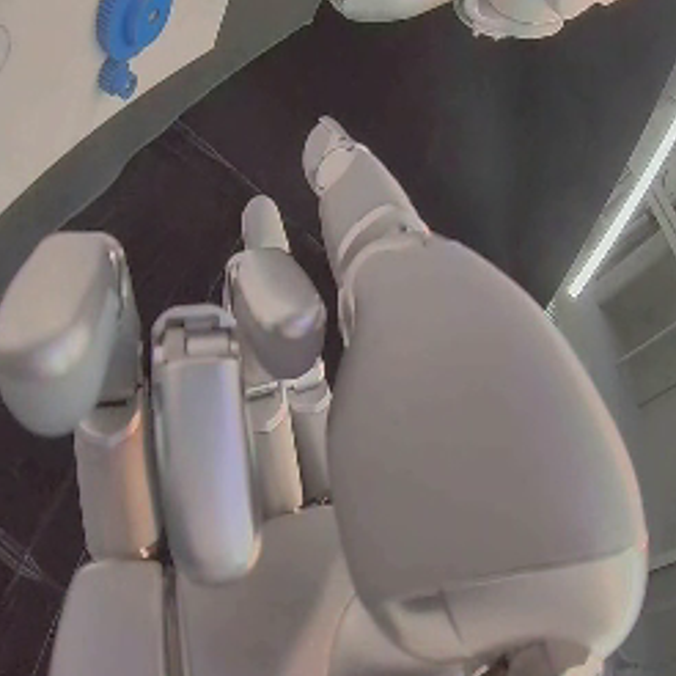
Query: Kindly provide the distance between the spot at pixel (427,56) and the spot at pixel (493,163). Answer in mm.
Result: around 336 millimetres
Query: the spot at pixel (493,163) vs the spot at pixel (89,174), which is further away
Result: the spot at pixel (493,163)
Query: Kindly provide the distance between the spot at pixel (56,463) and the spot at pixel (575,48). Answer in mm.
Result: around 1523 millimetres
